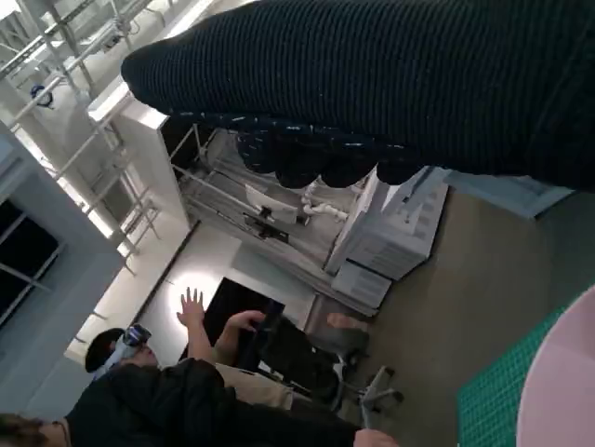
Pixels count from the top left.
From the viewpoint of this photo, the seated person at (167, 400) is 71.7 cm away.
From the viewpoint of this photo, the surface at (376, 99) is 7.5 cm away.
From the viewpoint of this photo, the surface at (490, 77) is 6.6 cm away.
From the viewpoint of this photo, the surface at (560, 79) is 6.1 cm away.
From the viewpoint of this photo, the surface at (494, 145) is 7.0 cm away.
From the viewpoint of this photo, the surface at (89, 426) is 71.1 cm away.
